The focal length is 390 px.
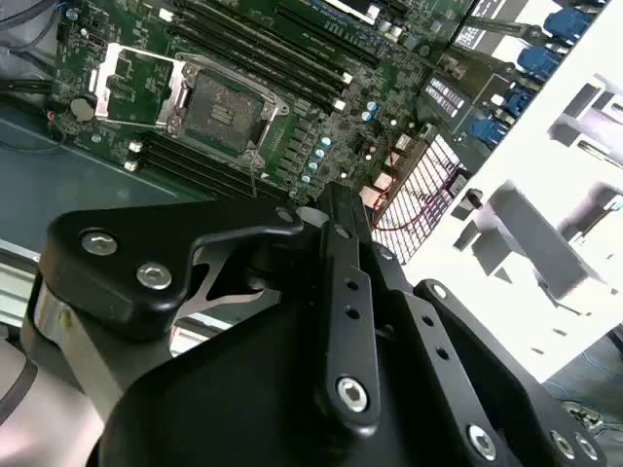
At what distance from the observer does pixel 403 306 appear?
0.095 meters

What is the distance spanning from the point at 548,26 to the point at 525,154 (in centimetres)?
7.0

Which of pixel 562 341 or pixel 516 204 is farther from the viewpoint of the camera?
pixel 562 341

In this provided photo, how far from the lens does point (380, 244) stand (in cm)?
12.7

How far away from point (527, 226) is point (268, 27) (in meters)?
0.281

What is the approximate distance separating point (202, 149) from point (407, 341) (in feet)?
1.023

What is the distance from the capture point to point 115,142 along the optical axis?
0.358 meters

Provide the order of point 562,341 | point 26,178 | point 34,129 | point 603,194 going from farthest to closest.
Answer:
point 562,341
point 603,194
point 34,129
point 26,178

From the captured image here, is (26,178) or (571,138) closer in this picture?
(26,178)

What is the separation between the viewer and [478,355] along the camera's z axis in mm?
97

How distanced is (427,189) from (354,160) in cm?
9.7

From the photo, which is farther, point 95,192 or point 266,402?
point 95,192

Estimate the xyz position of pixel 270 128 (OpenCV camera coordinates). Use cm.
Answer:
(-3.5, -9.1, 34.4)

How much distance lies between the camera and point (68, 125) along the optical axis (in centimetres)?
35.1

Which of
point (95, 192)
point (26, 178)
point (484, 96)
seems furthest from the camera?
point (95, 192)

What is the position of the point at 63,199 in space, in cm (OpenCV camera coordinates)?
(-19.2, -2.5, 29.9)

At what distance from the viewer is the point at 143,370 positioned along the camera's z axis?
6.7cm

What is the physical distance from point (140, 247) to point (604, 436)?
105.09 inches

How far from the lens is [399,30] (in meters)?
0.248

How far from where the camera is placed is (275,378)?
0.222ft

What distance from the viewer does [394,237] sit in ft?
0.943

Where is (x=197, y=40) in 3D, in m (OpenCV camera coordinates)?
(-0.090, -0.153, 0.307)

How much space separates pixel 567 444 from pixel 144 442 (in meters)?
0.078
